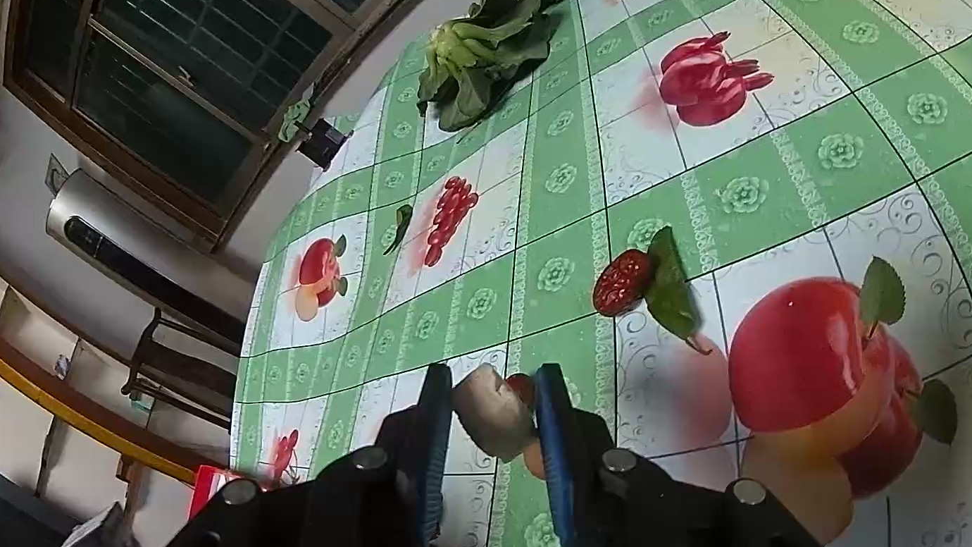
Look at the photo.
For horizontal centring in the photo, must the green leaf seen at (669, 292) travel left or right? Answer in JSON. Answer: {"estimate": "left"}
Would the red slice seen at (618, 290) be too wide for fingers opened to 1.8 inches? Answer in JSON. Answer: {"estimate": false}
